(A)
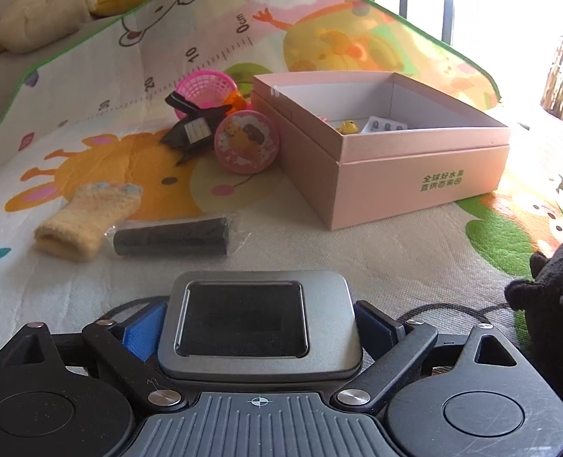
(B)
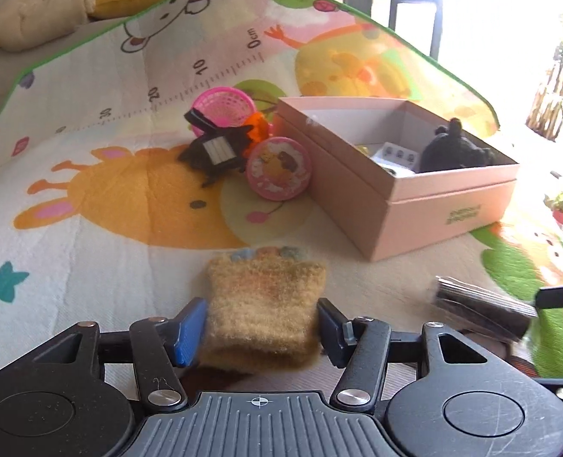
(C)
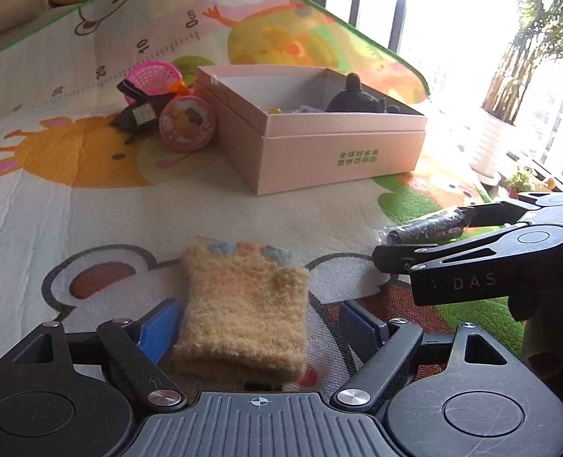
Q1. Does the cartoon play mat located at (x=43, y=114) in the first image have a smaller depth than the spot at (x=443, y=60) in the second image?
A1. yes

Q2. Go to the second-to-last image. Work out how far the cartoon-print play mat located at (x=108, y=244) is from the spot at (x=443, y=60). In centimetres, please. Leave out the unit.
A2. 302.2

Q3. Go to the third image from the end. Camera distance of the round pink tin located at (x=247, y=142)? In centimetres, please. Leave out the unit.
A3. 26.7

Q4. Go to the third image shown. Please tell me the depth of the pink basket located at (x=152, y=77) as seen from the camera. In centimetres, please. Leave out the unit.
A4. 37.8

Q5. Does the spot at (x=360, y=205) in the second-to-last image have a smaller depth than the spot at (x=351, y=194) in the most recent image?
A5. yes

